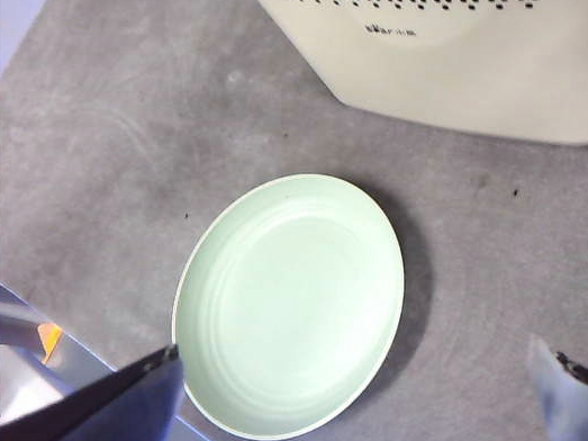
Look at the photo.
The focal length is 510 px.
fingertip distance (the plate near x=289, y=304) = 265 mm
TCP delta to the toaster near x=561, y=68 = 101 mm right, then 70 mm up, then 158 mm forward
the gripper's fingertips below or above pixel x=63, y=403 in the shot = above
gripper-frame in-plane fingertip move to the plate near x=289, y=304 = 56 mm left, then 102 mm down
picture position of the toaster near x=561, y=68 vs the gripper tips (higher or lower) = higher
